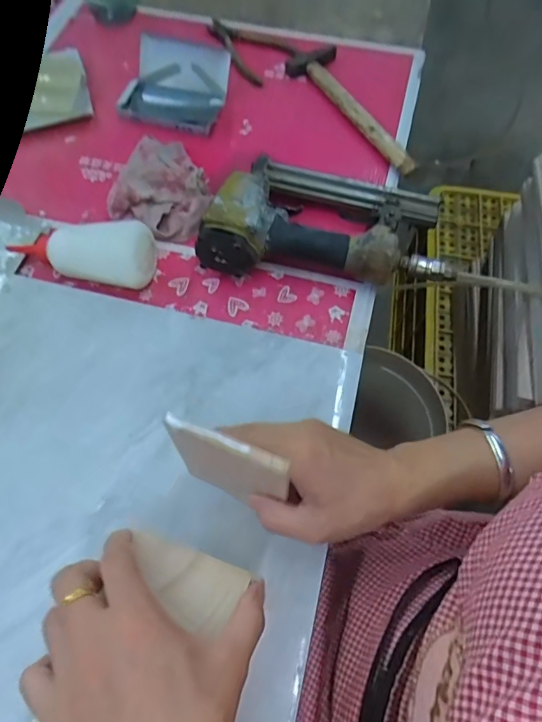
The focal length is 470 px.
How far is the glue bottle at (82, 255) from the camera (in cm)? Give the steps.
Edge pixels: (8, 245), (155, 273)
True size across the line of sight ≈ 15.2 cm
Size in the image = √((155 - 8)² + (273 - 245)²) = 150 px
Distance = focal length · true size / size in the image = 470 · 15.2 / 150 = 47.6 cm
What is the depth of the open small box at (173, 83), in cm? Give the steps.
Edge pixels: (127, 85), (224, 106)
True size across the line of sight ≈ 12.6 cm
Size in the image = √((224 - 127)² + (106 - 85)²) = 99 px
Distance = focal length · true size / size in the image = 470 · 12.6 / 99 = 59.8 cm
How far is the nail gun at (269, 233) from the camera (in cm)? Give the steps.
Edge pixels: (195, 251), (448, 267)
True size across the line of sight ≈ 26.6 cm
Size in the image = √((448 - 195)² + (267 - 251)²) = 254 px
Distance = focal length · true size / size in the image = 470 · 26.6 / 254 = 49.2 cm
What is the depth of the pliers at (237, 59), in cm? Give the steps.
Edge pixels: (208, 26), (263, 81)
True size across the line of sight ≈ 11.1 cm
Size in the image = √((263 - 208)² + (81 - 26)²) = 78 px
Distance = focal length · true size / size in the image = 470 · 11.1 / 78 = 66.9 cm
